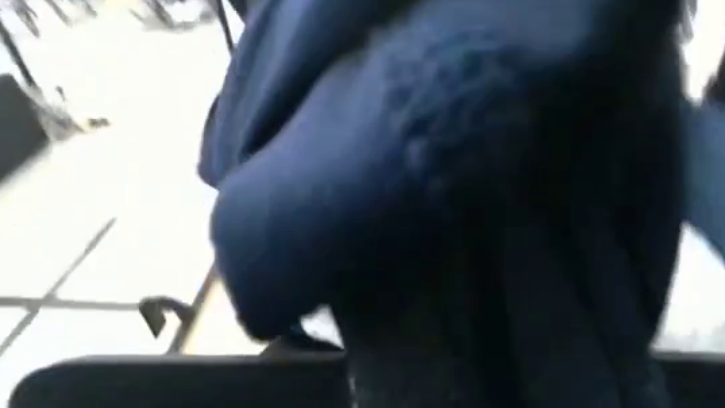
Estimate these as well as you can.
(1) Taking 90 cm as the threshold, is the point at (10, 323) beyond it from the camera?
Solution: yes
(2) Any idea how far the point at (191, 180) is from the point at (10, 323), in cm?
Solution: 116.3 cm
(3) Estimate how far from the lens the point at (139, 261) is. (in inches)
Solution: 85.3 in
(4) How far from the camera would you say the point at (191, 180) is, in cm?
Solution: 272.0 cm
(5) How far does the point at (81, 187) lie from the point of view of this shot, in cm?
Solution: 277.5 cm
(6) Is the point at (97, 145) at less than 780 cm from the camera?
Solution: yes
